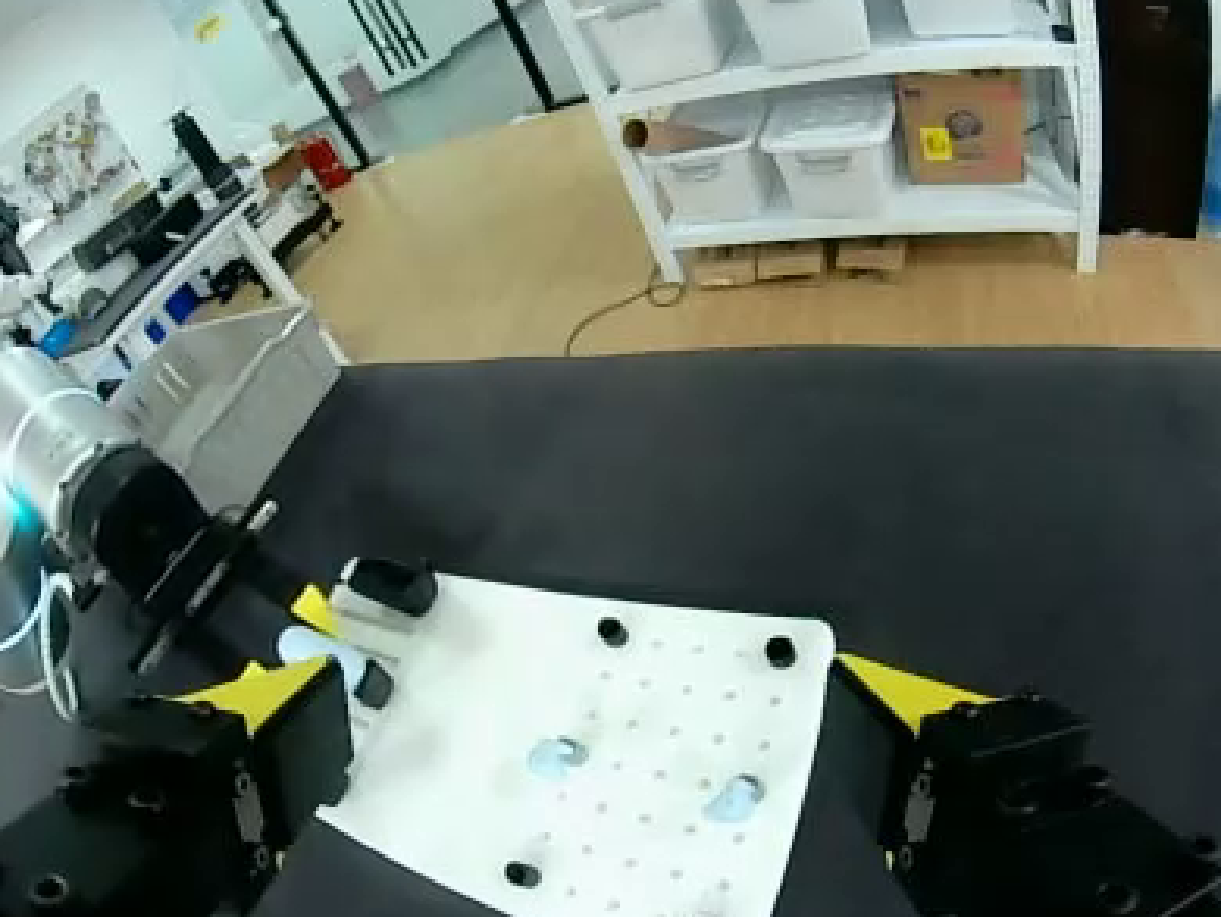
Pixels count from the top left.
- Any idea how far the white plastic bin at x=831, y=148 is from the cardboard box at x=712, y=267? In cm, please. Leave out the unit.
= 53.0
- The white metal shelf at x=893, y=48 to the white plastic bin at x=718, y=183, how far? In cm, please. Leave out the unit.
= 58.1
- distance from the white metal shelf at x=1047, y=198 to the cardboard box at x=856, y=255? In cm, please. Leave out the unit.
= 53.4
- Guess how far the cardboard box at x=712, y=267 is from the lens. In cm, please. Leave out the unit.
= 178.1
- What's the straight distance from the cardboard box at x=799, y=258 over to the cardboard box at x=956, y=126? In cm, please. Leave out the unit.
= 55.1
